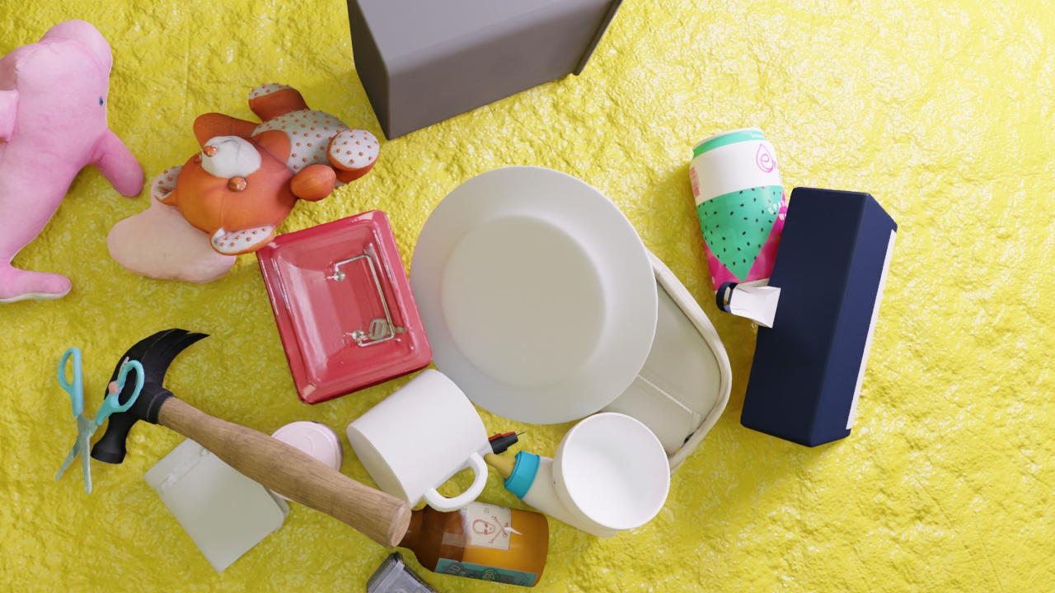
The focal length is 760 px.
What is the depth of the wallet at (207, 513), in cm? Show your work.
Endpoints: (177, 445), (255, 546)
Actual size: about 11.4 cm
Size in the image = sqrt((255 - 177)^2 + (546 - 445)^2) = 128 px
Distance = focal length * actual size / size in the image = 760 * 11.4 / 128 = 67.7 cm
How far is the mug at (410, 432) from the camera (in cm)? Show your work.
Endpoints: (390, 394), (467, 504)
Actual size: about 11.9 cm
Size in the image = sqrt((467 - 390)^2 + (504 - 394)^2) = 134 px
Distance = focal length * actual size / size in the image = 760 * 11.9 / 134 = 67.5 cm
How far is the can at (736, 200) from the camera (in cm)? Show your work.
Endpoints: (726, 131), (757, 280)
Actual size: about 15.8 cm
Size in the image = sqrt((757 - 726)^2 + (280 - 131)^2) = 152 px
Distance = focal length * actual size / size in the image = 760 * 15.8 / 152 = 79.0 cm
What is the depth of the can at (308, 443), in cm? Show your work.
Endpoints: (272, 433), (340, 468)
Actual size: about 6.8 cm
Size in the image = sqrt((340 - 272)^2 + (468 - 433)^2) = 76 px
Distance = focal length * actual size / size in the image = 760 * 6.8 / 76 = 68.0 cm
